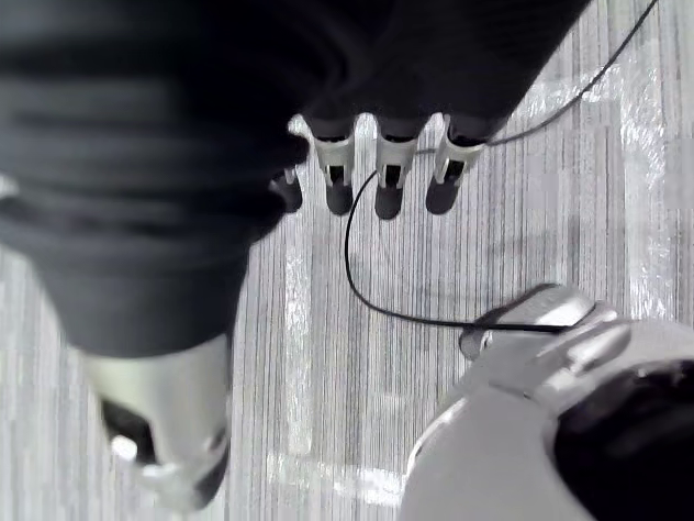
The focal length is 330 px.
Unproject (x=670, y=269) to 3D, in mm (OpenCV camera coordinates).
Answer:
(476, 14, 493)

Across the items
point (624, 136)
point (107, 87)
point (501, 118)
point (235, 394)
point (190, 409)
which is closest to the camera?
point (107, 87)

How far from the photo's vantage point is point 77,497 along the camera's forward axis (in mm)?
773

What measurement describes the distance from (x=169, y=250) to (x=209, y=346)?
23 mm

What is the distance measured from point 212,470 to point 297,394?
60.0 cm

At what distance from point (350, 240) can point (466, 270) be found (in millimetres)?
219

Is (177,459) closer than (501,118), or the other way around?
(177,459)

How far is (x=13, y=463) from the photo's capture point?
859mm

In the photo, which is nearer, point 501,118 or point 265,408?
point 501,118

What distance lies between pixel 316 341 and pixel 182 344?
1.943ft

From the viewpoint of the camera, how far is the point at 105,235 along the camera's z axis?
53mm

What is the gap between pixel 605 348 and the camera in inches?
9.49

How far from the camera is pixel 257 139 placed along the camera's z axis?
2.23 inches

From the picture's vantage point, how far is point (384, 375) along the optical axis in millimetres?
590

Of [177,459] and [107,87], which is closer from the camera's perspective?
[107,87]

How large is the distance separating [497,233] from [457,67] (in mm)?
543

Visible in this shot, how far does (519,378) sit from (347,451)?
453 mm

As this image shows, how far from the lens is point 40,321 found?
881 mm

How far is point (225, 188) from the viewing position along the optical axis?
0.188 feet

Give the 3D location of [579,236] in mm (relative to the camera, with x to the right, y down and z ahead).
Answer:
(367, -37, 534)

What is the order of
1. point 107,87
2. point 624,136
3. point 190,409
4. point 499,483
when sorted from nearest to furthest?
1. point 107,87
2. point 190,409
3. point 499,483
4. point 624,136

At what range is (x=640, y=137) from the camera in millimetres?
523

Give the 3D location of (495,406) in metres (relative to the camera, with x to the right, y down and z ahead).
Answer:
(0.097, 0.095, 0.215)
